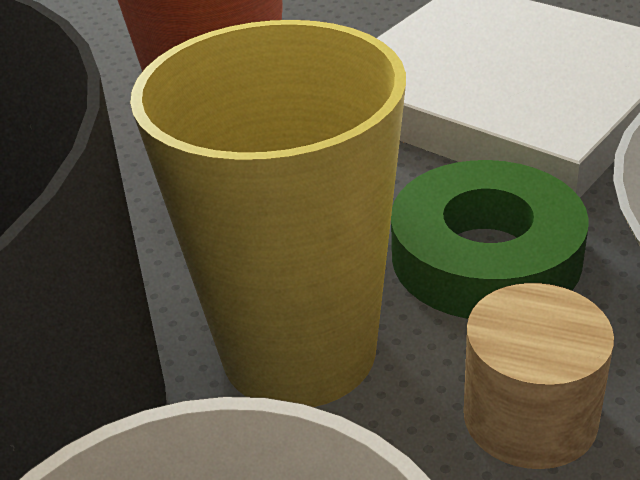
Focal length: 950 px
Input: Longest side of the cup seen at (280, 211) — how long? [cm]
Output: About 11.5 cm
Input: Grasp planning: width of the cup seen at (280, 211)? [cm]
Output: About 6.4 cm
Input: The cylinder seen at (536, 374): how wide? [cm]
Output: About 3.9 cm
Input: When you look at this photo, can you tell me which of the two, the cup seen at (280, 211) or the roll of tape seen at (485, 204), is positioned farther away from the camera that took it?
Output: The roll of tape
